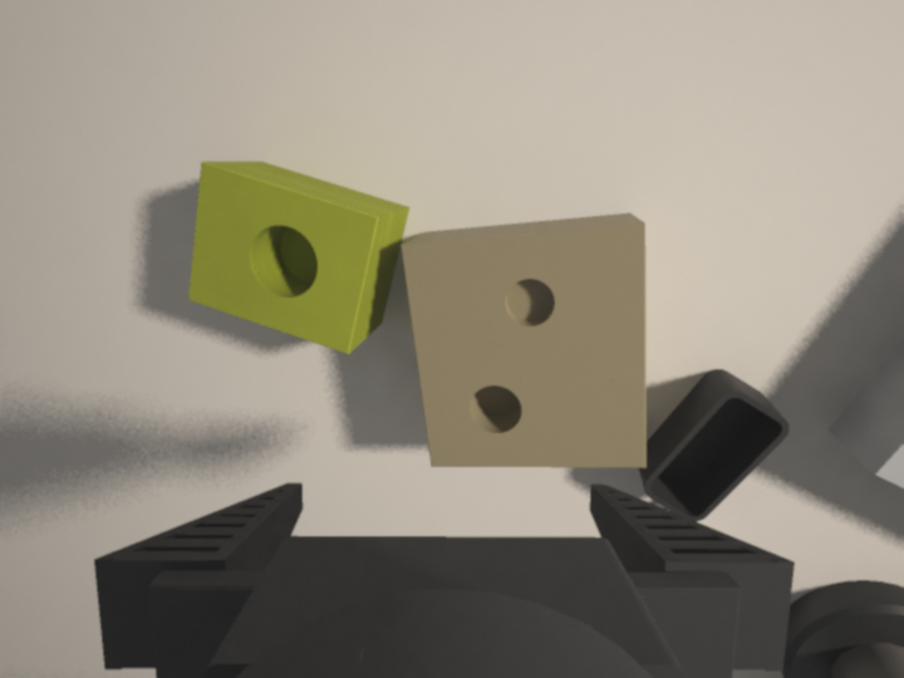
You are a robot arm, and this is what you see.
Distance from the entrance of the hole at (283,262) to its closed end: 0.029 meters
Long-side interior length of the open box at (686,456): 0.064 meters
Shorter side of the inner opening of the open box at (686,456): 0.030 meters
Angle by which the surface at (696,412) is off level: 90°
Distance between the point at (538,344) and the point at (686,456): 0.118 meters
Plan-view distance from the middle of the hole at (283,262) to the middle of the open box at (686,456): 0.222 meters
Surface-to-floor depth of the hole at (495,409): 0.020 meters
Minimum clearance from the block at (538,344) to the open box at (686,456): 0.013 meters
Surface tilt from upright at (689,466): 90°
